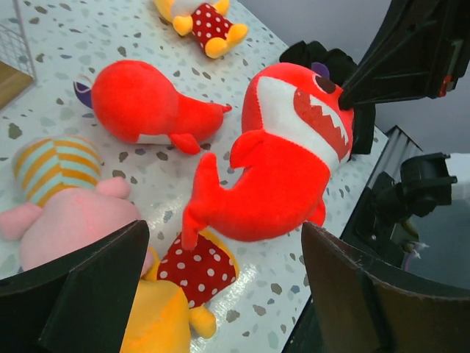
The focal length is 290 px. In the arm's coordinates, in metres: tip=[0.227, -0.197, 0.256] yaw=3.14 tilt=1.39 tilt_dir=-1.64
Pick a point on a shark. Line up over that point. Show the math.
Shark: pixel (286, 162)
Spot straight below the gripper: (165, 285)
Error right in the picture ≈ 0.061 m
Error up in the picture ≈ 0.073 m
Picture right, in the arm's axes = (cos(yaw), sin(yaw)) = (cos(3.14), sin(3.14)) = (-1.000, 0.002)
Picture up, in the arm's axes = (-sin(yaw), cos(yaw)) = (-0.002, -1.000)
Move = error right × picture right + error up × picture up = 0.061 × (-1.000, 0.002) + 0.073 × (-0.002, -1.000) = (-0.061, -0.073) m
Target = tip + move = (0.227, -0.197) + (-0.061, -0.073) = (0.166, -0.270) m
Distance to move = √((-0.061)² + (-0.073)²) = 0.095 m
Lined up already (within 0.02 m)? 0.095 ≥ 0.02, so no
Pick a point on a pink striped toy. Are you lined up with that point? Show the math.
Pink striped toy: pixel (59, 198)
Spot straight below the gripper: (165, 285)
Error right in the picture ≈ -0.115 m
Error up in the picture ≈ 0.073 m
Picture right, in the arm's axes = (cos(yaw), sin(yaw)) = (cos(3.14), sin(3.14)) = (-1.000, 0.002)
Picture up, in the arm's axes = (-sin(yaw), cos(yaw)) = (-0.002, -1.000)
Move = error right × picture right + error up × picture up = -0.115 × (-1.000, 0.002) + 0.073 × (-0.002, -1.000) = (0.115, -0.073) m
Target = tip + move = (0.227, -0.197) + (0.115, -0.073) = (0.342, -0.270) m
Distance to move = √(0.115² + (-0.073)²) = 0.136 m
Lined up (within 0.02 m)? 0.136 ≥ 0.02, so no
